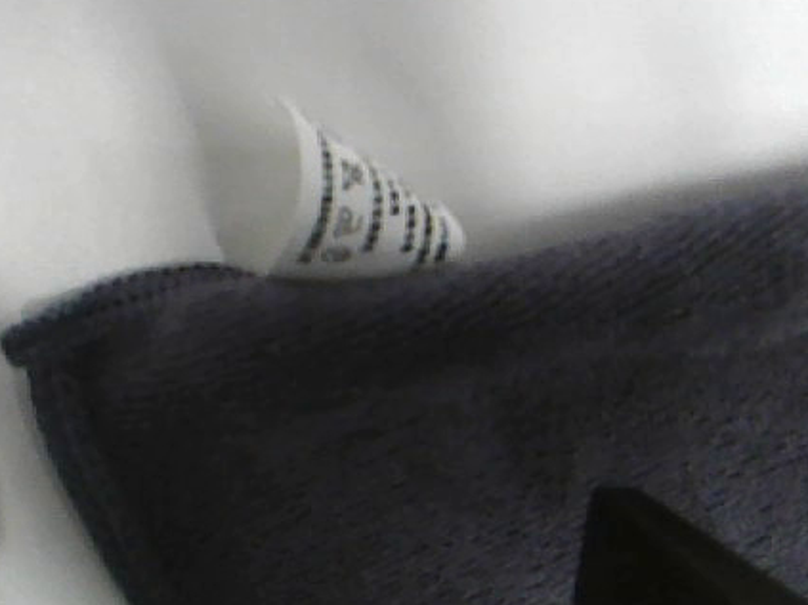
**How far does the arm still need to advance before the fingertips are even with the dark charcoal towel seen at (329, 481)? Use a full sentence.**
The approach-axis offset between the TCP and the dark charcoal towel seen at (329, 481) is 20 mm.

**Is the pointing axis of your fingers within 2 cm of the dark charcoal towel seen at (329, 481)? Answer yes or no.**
yes

